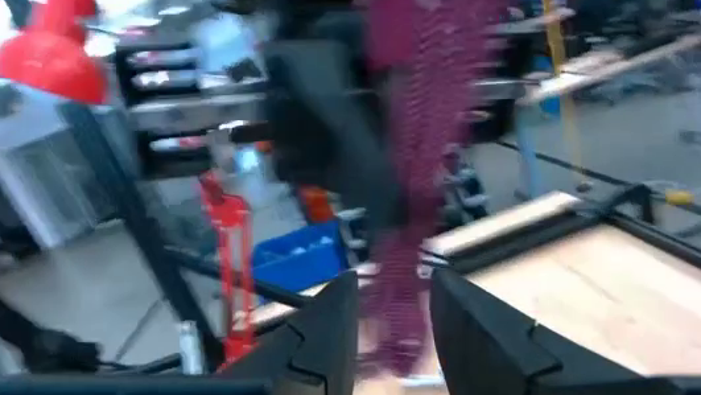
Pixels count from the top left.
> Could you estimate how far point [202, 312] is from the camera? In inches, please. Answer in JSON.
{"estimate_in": 28.3}
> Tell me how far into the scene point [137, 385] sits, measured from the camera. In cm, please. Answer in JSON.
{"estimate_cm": 3.5}
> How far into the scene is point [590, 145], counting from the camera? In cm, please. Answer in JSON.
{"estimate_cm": 336.8}
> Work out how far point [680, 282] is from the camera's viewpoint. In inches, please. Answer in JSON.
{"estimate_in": 21.4}
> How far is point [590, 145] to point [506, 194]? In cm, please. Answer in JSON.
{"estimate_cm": 103.9}
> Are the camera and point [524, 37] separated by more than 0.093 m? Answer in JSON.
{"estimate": true}
